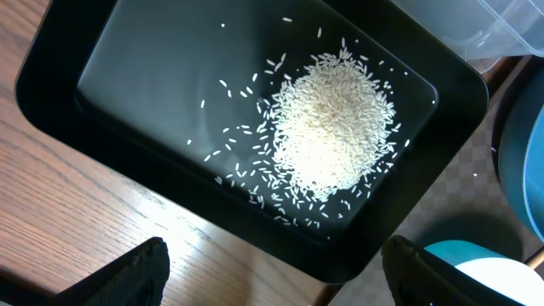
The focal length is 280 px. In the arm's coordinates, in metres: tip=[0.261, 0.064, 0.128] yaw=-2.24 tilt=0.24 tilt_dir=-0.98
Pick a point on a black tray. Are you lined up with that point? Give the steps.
Black tray: pixel (121, 110)
Going straight down, the gripper lands at: (261, 158)
Gap right in the image ≈ -0.107 m
Gap up in the image ≈ 0.037 m
Image right, in the arm's axes = (cos(yaw), sin(yaw)) = (cos(-2.24), sin(-2.24)) = (-0.620, -0.784)
Image up, in the arm's axes = (-sin(yaw), cos(yaw)) = (0.784, -0.620)
Move = gap right × image right + gap up × image up = -0.107 × (-0.620, -0.784) + 0.037 × (0.784, -0.620) = (0.095, 0.061) m
Target = tip + move = (0.261, 0.064) + (0.095, 0.061) = (0.356, 0.125) m
Distance to move = √(0.095² + 0.061²) = 0.113 m
Lined up (within 0.02 m)? 0.113 ≥ 0.02, so no
